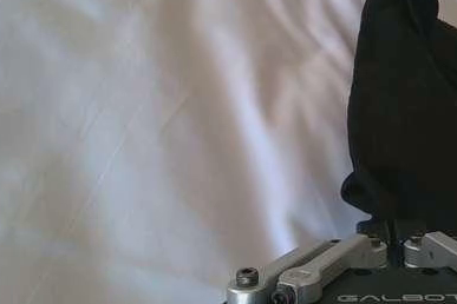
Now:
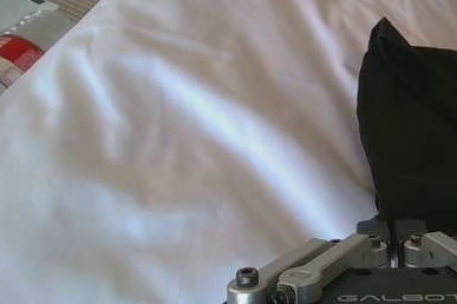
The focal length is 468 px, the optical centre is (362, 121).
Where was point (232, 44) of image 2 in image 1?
[14, 183]
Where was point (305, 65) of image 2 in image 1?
[202, 227]
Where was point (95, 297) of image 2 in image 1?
out of view
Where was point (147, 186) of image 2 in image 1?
out of view
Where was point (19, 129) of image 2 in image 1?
out of view
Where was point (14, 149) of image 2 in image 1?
out of view
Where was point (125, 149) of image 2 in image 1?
out of view
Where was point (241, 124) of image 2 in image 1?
out of view
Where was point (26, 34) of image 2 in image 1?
out of view
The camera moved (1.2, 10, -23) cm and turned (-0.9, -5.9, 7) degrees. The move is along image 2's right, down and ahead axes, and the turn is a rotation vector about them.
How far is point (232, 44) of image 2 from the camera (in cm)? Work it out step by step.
Match in image 1: (14, 183)
Lens distortion: too large to triangulate
Estimated depth ≈ 40.4 cm
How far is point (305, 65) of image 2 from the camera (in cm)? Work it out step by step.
Match in image 1: (202, 227)
Lens distortion: small
With the camera's turn undone = (202, 227) rotated by (0.9, 5.9, -7) degrees = (268, 232)
Shift in y = 232 − 65 = 167 px
Pixels from centre = 232 − 121 = 111 px
Depth = (focal length × move down − pixels from centre × move ahead) ÷ shift = (468 × 10 − 111 × (-23)) ÷ 167 = (4680 − (-2553)) ÷ 167 = 7233 ÷ 167 = 43.3 cm
